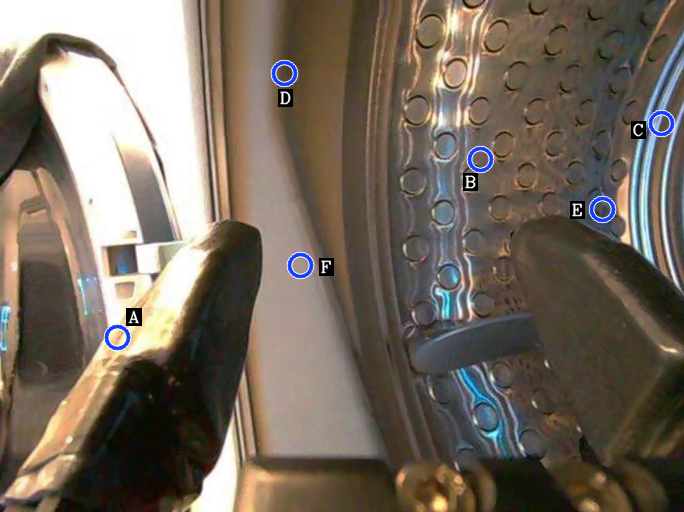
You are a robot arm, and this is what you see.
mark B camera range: 40 cm
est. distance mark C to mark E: 11 cm
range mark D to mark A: 19 cm
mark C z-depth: 47 cm
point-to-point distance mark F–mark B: 24 cm
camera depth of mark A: 6 cm
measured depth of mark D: 22 cm
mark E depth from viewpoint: 48 cm
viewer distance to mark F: 23 cm
